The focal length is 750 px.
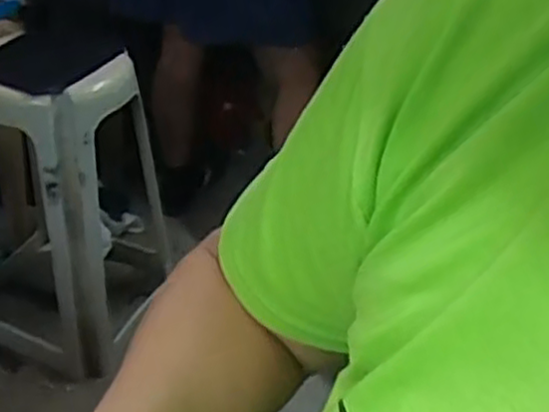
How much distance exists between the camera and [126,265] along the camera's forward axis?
156.3 cm

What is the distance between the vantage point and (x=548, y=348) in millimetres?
210

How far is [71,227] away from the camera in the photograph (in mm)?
1222

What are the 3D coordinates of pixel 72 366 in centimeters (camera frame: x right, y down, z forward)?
(-36.9, 29.4, 133.6)

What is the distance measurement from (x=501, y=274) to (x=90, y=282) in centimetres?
117.1

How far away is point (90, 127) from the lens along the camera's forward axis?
1.12 metres

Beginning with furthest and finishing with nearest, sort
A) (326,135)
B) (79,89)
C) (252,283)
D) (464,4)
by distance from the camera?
1. (79,89)
2. (252,283)
3. (326,135)
4. (464,4)

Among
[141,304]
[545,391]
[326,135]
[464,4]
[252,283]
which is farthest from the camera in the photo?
[141,304]

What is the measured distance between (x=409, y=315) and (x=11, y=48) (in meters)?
1.12

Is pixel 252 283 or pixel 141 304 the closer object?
pixel 252 283

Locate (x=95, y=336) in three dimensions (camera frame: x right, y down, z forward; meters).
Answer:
(-0.332, 0.243, 1.364)

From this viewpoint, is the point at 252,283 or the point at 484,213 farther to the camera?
the point at 252,283

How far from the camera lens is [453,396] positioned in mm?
229

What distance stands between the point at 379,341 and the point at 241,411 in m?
0.13

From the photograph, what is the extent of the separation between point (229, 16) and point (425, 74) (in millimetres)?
1276

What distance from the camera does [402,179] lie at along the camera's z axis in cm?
25.0

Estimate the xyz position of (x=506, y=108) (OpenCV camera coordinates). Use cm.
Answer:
(6.3, -2.7, 22.3)

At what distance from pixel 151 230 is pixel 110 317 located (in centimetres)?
36.6

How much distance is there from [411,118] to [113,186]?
4.911 feet

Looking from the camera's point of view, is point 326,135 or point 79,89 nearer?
point 326,135

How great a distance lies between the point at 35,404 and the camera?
129.5cm

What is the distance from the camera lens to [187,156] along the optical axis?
5.517 ft

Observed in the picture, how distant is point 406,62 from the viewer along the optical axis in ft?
0.82
